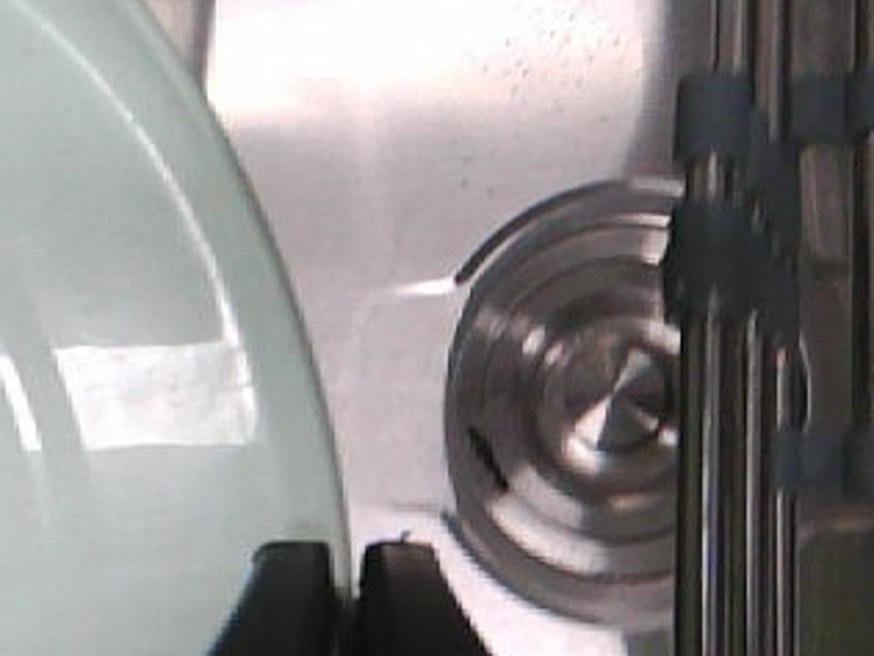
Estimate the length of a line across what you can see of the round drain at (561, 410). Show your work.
True span ≈ 13.2 cm
Opposite edges: (561, 197), (561, 613)
Span in the image = 613 − 197 = 416 px
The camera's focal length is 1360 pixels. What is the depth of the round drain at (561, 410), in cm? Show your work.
Distance = focal length × true span ÷ span in the image = 1360 × 13.2 ÷ 416 = 43.2 cm
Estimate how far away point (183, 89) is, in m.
0.152
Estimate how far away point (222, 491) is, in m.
0.153
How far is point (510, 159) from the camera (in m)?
0.456
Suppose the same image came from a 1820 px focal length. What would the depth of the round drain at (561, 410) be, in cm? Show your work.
Distance = focal length × true span ÷ span in the image = 1820 × 13.2 ÷ 416 = 57.8 cm
